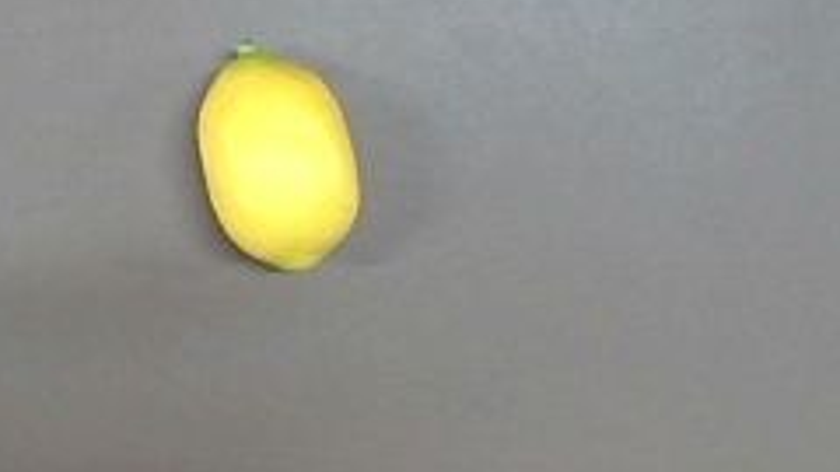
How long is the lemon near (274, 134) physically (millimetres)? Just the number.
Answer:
85
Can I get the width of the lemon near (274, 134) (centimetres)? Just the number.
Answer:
5.9
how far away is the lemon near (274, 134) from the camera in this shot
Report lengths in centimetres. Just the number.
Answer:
53.2
